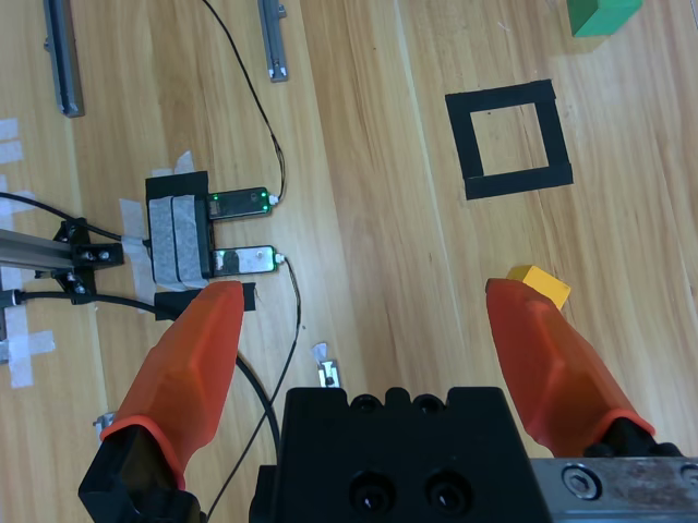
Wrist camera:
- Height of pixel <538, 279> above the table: 4.0 centimetres.
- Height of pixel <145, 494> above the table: 29.9 centimetres.
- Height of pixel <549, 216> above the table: 0.0 centimetres.
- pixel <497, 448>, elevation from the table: 30.9 centimetres.
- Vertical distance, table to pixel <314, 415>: 30.2 centimetres.
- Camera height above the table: 38.1 centimetres.
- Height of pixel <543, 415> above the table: 27.2 centimetres.
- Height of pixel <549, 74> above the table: 0.0 centimetres.
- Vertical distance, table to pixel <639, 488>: 30.8 centimetres.
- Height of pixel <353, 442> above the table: 30.7 centimetres.
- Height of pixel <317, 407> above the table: 30.1 centimetres.
